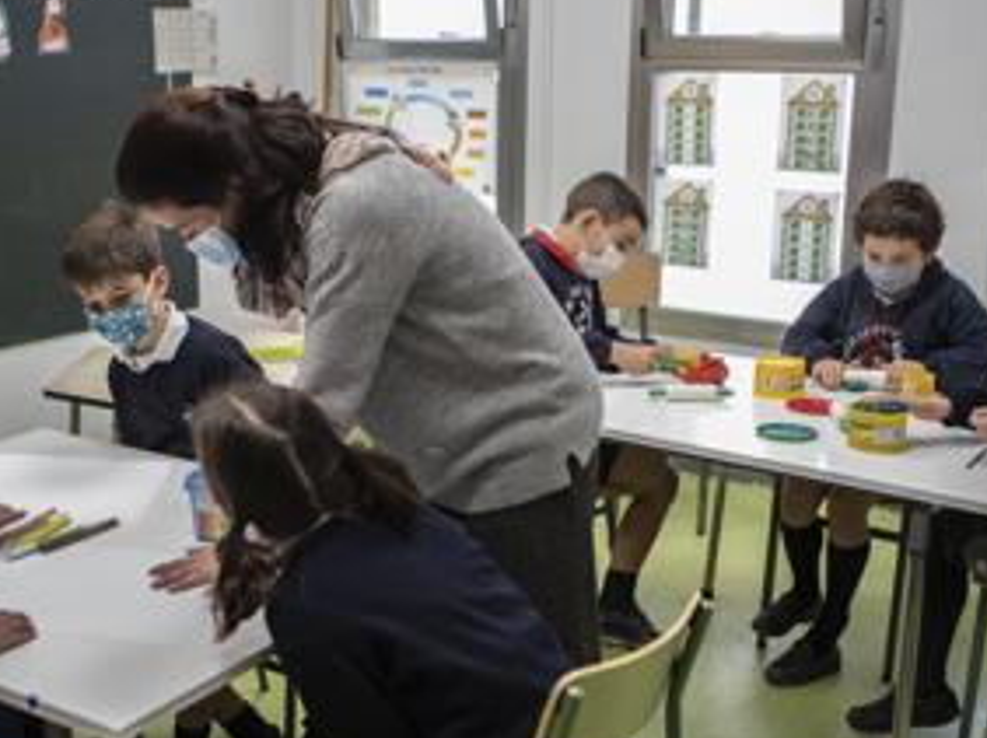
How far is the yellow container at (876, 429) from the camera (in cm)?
262.1
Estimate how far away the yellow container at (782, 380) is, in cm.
307.4
